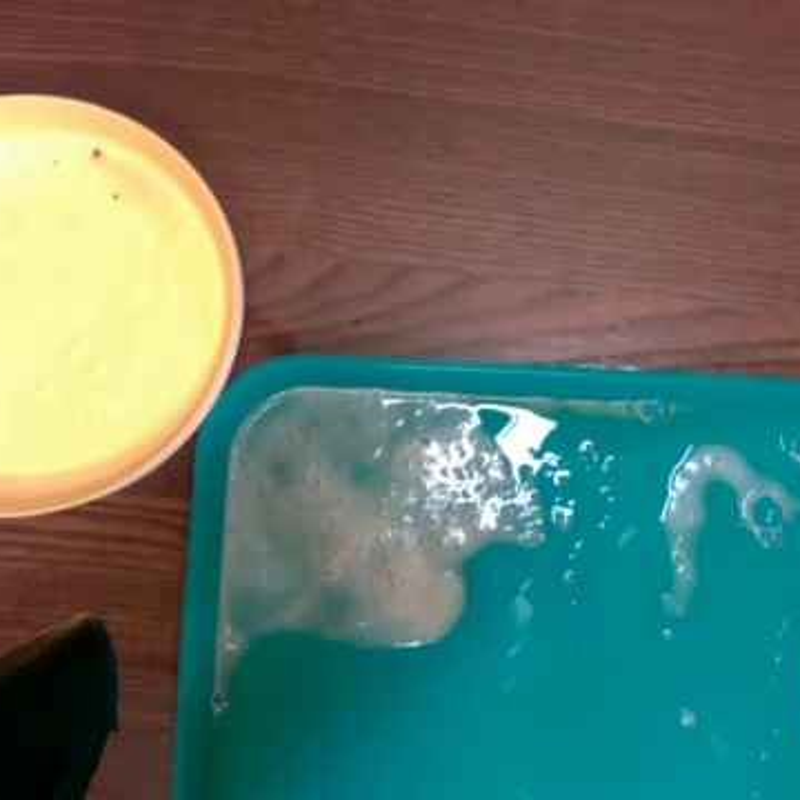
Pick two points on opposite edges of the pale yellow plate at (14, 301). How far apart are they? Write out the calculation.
Actual size: about 18.6 cm
Edges: (13, 96), (13, 516)
Size in pixels = 516 - 96 = 420 px
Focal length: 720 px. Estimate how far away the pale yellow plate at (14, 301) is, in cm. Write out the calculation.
Depth = focal length * actual size / size in pixels = 720 * 18.6 / 420 = 31.9 cm
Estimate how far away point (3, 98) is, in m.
0.32
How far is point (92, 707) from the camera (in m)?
0.09
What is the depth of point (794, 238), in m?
0.38
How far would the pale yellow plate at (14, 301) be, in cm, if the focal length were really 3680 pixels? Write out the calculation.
Depth = focal length * actual size / size in pixels = 3680 * 18.6 / 420 = 163.0 cm
